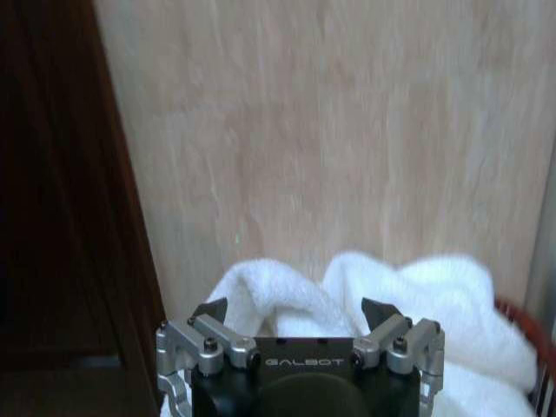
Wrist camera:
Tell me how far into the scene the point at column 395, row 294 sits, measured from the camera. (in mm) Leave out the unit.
325
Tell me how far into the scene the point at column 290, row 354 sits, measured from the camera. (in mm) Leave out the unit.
134
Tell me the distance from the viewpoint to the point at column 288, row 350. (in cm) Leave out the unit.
14
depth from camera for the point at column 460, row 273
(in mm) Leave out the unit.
329
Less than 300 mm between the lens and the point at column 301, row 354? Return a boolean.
true
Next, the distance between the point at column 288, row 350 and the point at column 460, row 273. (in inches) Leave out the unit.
11
